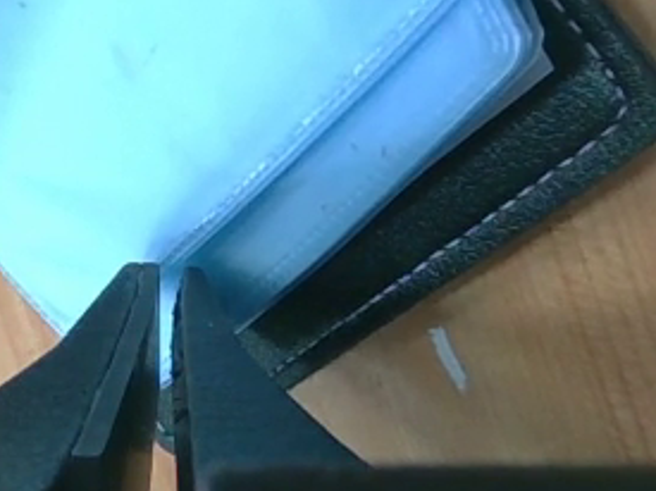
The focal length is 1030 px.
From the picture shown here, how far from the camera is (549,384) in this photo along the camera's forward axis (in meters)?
0.13

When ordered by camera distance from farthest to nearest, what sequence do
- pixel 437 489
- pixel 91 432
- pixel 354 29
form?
1. pixel 354 29
2. pixel 91 432
3. pixel 437 489

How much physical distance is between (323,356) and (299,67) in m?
0.04

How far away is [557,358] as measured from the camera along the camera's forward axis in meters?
0.13

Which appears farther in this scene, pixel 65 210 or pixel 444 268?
pixel 65 210

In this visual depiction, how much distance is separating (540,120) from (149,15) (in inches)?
2.00

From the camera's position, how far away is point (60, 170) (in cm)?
14.6

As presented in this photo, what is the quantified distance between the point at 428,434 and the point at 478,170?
0.04 meters

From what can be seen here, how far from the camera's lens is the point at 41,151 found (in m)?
0.15

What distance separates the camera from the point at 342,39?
0.11m

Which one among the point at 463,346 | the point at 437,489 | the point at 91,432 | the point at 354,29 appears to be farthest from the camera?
the point at 463,346

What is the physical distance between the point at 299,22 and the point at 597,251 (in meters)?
0.04

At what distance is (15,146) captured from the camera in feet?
0.49

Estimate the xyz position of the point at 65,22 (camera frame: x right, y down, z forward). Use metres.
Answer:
(-0.036, -0.031, 0.136)

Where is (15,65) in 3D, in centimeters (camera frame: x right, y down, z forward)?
(-4.5, -2.6, 14.4)

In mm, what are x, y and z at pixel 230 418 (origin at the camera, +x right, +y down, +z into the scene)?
(-9, 15, 90)

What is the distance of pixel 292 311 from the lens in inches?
5.49

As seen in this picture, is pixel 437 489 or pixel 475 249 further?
pixel 475 249

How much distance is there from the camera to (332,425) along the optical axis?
0.499 feet

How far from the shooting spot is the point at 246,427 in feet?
0.29

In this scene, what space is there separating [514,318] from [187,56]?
0.169ft

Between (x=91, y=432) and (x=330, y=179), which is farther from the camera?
(x=330, y=179)

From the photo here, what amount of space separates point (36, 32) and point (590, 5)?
7.6 centimetres
